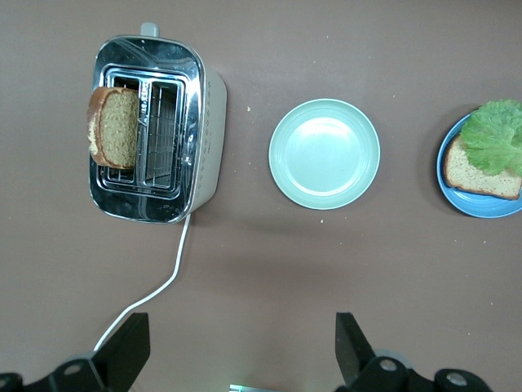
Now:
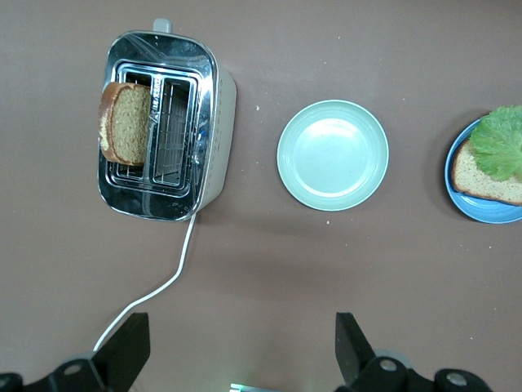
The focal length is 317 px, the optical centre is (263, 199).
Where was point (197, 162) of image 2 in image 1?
[189, 164]
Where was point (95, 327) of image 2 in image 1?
[94, 331]
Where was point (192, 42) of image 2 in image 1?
[179, 45]
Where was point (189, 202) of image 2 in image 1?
[180, 203]
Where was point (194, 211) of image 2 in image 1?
[186, 213]
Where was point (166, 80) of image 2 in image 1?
[154, 83]
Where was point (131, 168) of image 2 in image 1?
[123, 172]
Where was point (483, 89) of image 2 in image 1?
[472, 84]
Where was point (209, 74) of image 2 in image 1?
[196, 76]
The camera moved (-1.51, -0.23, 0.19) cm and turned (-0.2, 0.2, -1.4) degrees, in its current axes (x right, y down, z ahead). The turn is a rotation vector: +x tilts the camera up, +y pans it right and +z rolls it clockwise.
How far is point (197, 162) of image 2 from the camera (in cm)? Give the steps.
Match in image 1: (189, 164)
Lens distortion: small
Without the rotation = (189, 164) rotated by (0.2, -0.2, 1.4) degrees = (189, 161)
Disparity in x = 189 - 197 = -8 px, too small to triangulate
Depth ≈ 42.5 cm
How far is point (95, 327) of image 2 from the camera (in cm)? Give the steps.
Match in image 1: (94, 331)
Lens distortion: small
Without the rotation = (94, 331) rotated by (0.2, -0.2, 1.4) degrees = (90, 326)
Disparity in x = 90 - 95 = -5 px, too small to triangulate
Depth ≈ 68.3 cm
